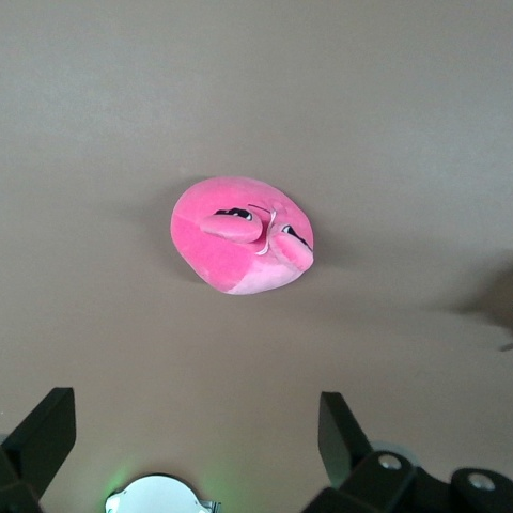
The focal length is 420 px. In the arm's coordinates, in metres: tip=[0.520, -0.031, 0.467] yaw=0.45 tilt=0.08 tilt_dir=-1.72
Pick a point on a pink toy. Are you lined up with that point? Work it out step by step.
Pink toy: pixel (245, 237)
Going straight down, the gripper lands at: (227, 269)
Offset right in the picture ≈ 0.022 m
Offset up in the picture ≈ 0.044 m
Picture right, in the arm's axes = (cos(yaw), sin(yaw)) = (cos(0.45), sin(0.45)) = (0.900, 0.435)
Picture up, in the arm's axes = (-sin(yaw), cos(yaw)) = (-0.435, 0.900)
Move = offset right × picture right + offset up × picture up = 0.022 × (0.900, 0.435) + 0.044 × (-0.435, 0.900) = (0.001, 0.049) m
New position = tip + move = (0.520, -0.031) + (0.001, 0.049) = (0.521, 0.018) m
Length of the move = √(0.001² + 0.049²) = 0.049 m
Lined up (within 0.02 m)? 0.049 ≥ 0.02, so no
